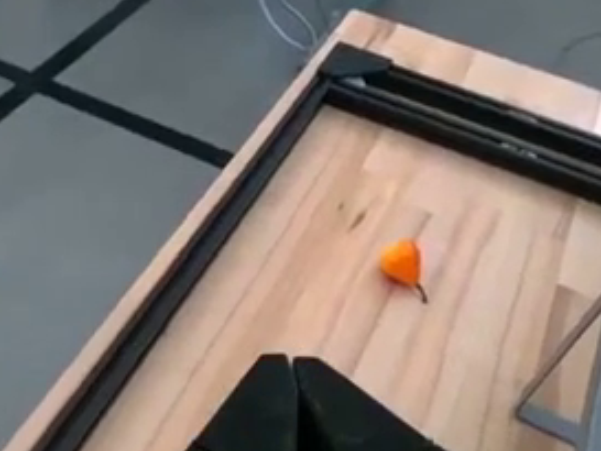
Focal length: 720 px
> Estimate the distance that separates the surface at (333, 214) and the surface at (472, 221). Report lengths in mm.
About 120 millimetres.
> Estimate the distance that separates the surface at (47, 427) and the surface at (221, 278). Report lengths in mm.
About 174 millimetres.
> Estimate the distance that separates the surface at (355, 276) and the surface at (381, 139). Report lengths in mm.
About 175 millimetres.
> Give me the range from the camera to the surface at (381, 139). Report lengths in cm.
It's roughly 68.4 centimetres from the lens.
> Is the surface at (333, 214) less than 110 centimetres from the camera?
Yes
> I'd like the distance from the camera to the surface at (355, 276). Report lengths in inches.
The camera is 22.0 inches from the surface at (355, 276).
